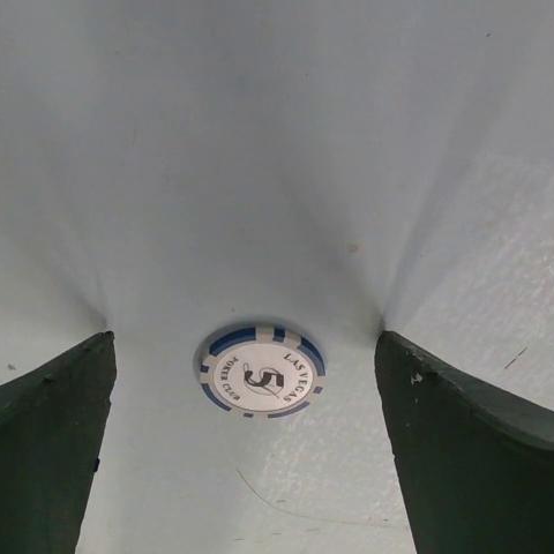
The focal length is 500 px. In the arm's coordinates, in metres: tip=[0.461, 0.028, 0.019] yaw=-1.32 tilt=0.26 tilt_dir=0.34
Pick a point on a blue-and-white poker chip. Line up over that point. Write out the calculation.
Blue-and-white poker chip: at (263, 368)
Where the gripper would land: (242, 341)
Error right in the image ≈ 0.006 m
Error up in the image ≈ -0.012 m
Image right, in the arm's axes = (cos(yaw), sin(yaw)) = (cos(-1.32), sin(-1.32)) = (0.248, -0.969)
Image up, in the arm's axes = (-sin(yaw), cos(yaw)) = (0.969, 0.248)
Move = error right · image right + error up · image up = 0.006 · (0.248, -0.969) + (-0.012) · (0.969, 0.248) = (-0.010, -0.009) m
New position = tip + move = (0.461, 0.028) + (-0.010, -0.009) = (0.451, 0.019) m
Distance to move = √((-0.010)² + (-0.009)²) = 0.013 m
Lined up to begin with (within 0.02 m)? 0.013 < 0.02, so yes
